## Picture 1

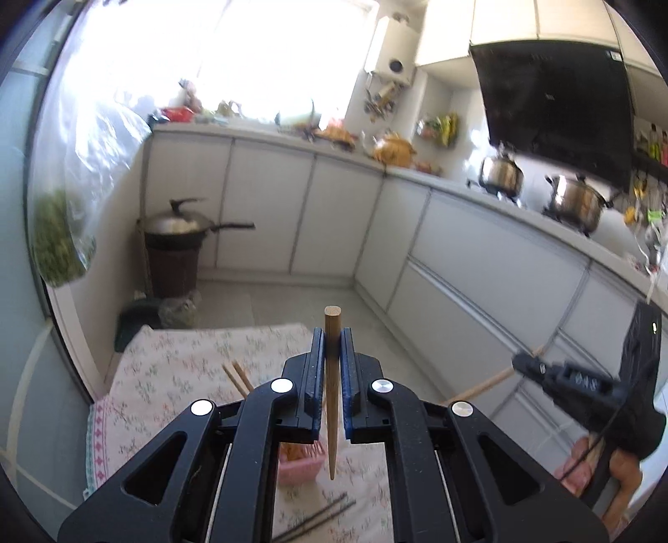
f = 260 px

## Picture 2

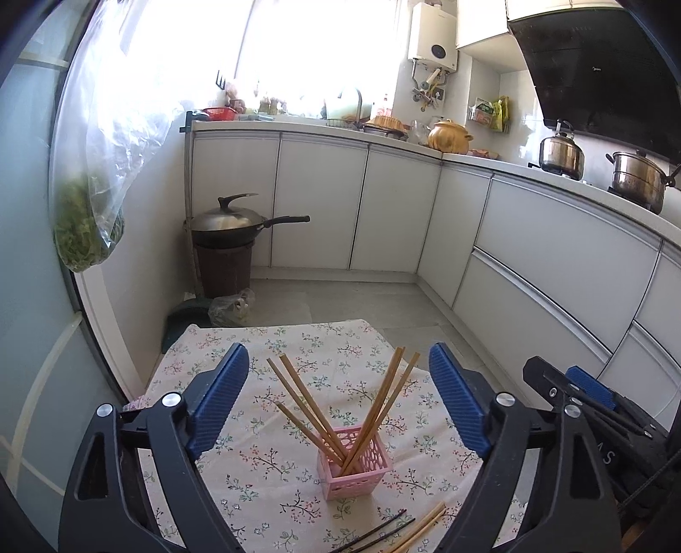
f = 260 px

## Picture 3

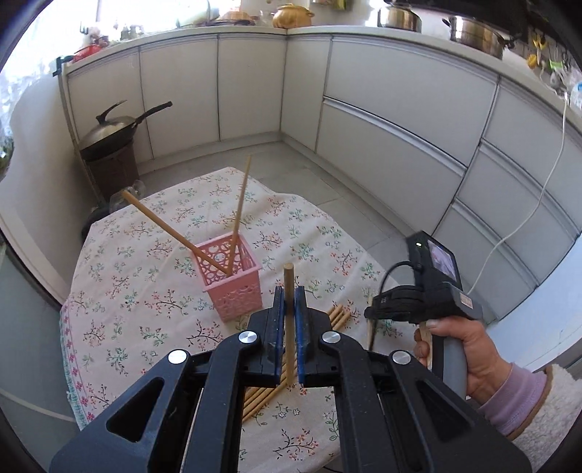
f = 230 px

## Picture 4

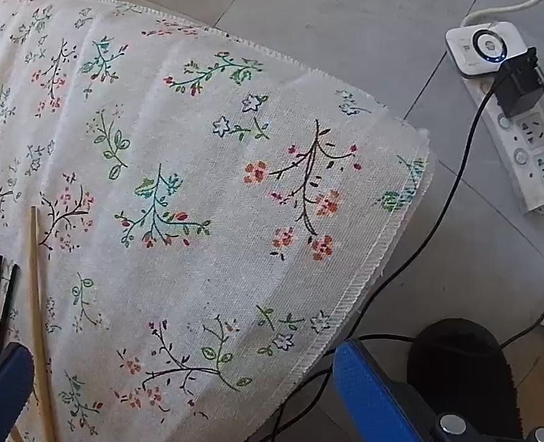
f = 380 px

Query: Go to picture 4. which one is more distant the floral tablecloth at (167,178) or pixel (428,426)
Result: I think the floral tablecloth at (167,178).
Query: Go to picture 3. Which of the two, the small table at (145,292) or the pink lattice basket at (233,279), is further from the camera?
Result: The farther one is the small table.
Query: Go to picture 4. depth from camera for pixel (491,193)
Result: Somewhere near 0.37 metres.
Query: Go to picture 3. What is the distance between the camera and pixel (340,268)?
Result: Roughly 0.40 metres from the viewpoint.
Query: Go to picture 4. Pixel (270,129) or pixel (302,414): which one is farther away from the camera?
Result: It would be pixel (302,414).
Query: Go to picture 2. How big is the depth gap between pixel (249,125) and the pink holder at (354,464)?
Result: Estimated 0.67 metres.
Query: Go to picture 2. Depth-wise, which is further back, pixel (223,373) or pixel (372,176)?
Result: The more distant is pixel (372,176).
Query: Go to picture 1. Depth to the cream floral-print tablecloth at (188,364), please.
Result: Maybe 0.47 metres.
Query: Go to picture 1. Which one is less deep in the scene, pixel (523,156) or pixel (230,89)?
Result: Should be pixel (523,156).
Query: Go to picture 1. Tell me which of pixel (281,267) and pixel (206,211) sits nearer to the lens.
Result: Pixel (206,211), by the look of it.
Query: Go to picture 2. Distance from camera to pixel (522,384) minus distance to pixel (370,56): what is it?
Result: Around -0.64 metres, I think.
